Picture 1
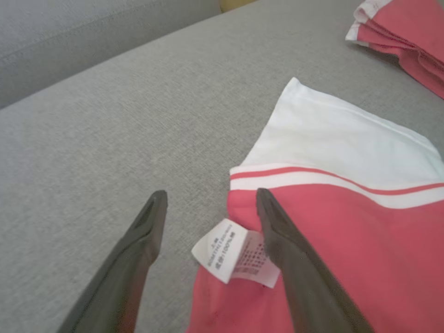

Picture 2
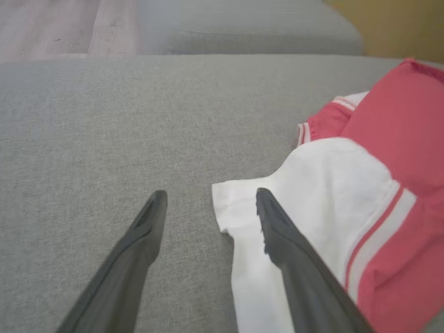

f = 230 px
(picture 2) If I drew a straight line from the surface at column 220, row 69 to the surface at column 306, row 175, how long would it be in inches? 7.5 inches
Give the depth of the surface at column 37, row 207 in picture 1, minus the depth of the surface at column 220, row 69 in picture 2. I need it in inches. -6.2 inches
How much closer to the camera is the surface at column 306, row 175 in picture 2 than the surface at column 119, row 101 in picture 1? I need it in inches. 1.3 inches
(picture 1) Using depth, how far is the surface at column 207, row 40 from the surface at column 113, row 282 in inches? 10.8 inches
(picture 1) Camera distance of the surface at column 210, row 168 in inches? 6.3 inches
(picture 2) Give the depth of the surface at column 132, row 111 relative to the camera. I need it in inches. 8.2 inches
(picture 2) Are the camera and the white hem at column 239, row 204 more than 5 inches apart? yes
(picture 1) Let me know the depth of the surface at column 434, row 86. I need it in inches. 9.2 inches
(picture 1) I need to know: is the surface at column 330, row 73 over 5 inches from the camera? yes
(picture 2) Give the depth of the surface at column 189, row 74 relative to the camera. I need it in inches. 10.6 inches
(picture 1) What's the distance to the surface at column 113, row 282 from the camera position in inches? 2.4 inches
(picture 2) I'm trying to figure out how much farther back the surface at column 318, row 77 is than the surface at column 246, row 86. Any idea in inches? 1.7 inches
